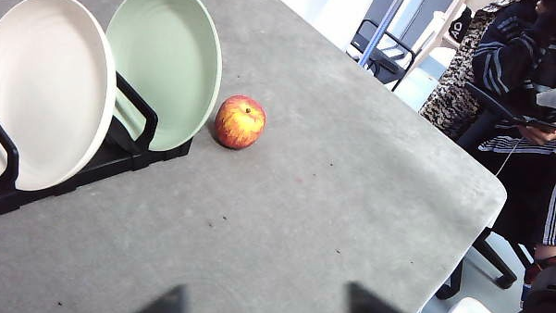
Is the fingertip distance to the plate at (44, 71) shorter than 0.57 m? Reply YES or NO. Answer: YES
